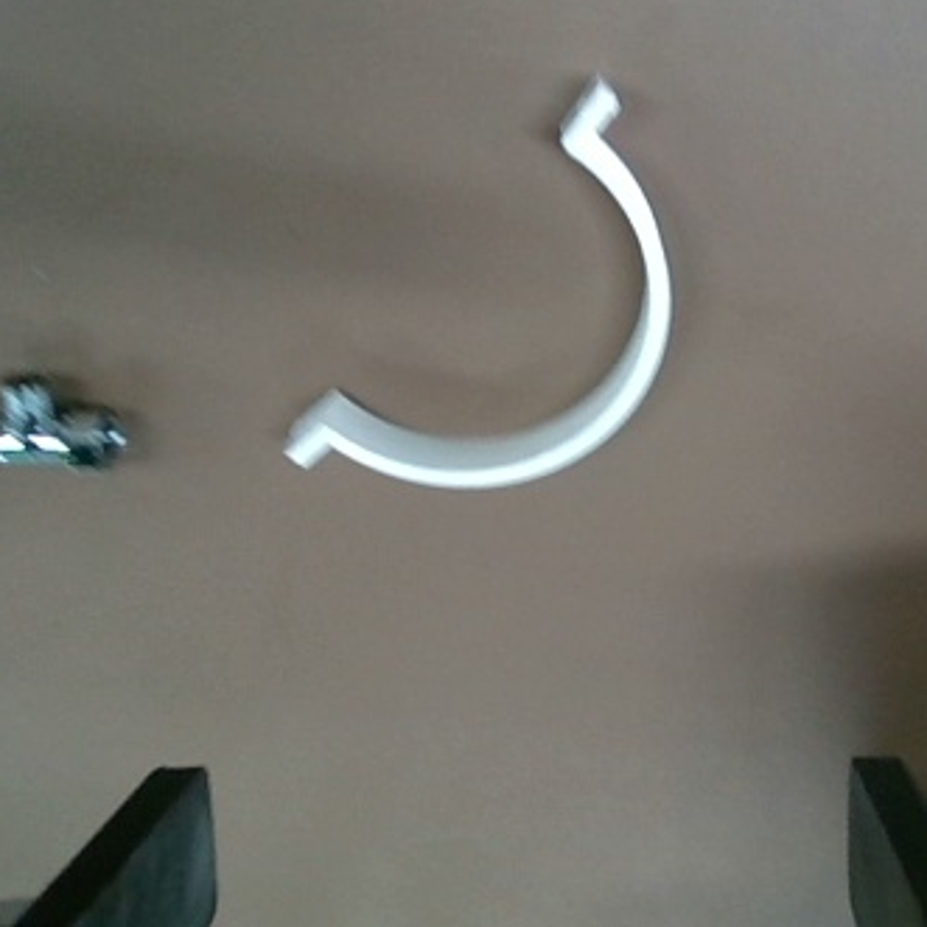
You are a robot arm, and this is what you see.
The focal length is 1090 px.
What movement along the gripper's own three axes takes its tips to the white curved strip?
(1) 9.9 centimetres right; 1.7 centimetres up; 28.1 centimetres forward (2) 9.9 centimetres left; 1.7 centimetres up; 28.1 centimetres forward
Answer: (2)
